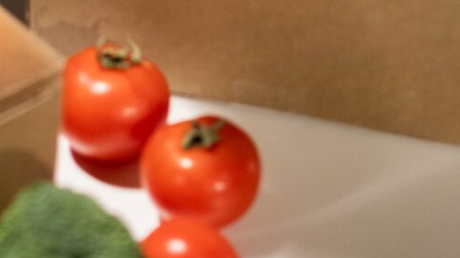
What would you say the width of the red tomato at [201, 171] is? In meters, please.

Roughly 0.066 m.

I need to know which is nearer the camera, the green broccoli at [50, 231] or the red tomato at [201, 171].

Looks like the green broccoli.

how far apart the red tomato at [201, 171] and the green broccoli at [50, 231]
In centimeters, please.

approx 14.4 cm

